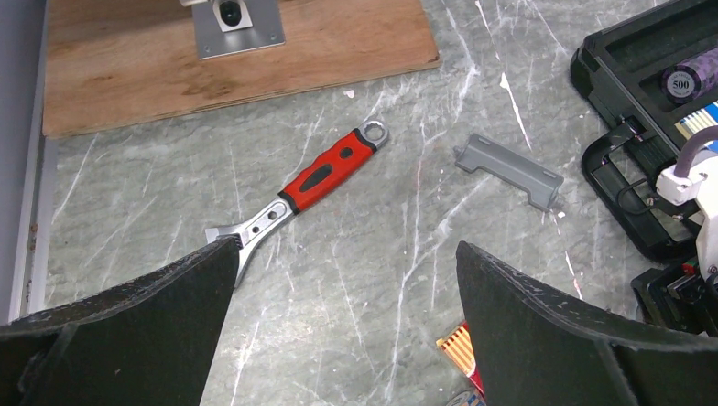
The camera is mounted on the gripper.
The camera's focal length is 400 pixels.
Query: Estimate the camera's range to the spot at (x=211, y=142). (Unit: cm) A rough figure will do. Just the number.
Result: 43
Query: How far off is the spot at (x=442, y=136) from whoever took this picture? (Unit: cm) A rough figure will do. Just the number.
Result: 43
Query: What is the depth value of the spot at (x=395, y=342)? (Unit: cm) A rough figure will do. Just the number.
Result: 36
Query: What's the distance from my viewpoint to the spot at (x=114, y=167)? (Unit: cm) A rough figure will do. Just the number.
Result: 42
Query: Which is at a greater distance from the camera, the spot at (x=299, y=70) or the spot at (x=540, y=333)?
Result: spot at (x=299, y=70)
Query: Estimate the camera's range to the spot at (x=94, y=87). (Unit: cm) A rough figure will do. Just the number.
Result: 44
Query: What is the direct line distance between the spot at (x=540, y=333) and the spot at (x=442, y=136)? (Unit: cm) A rough figure will do. Just the number.
Result: 37
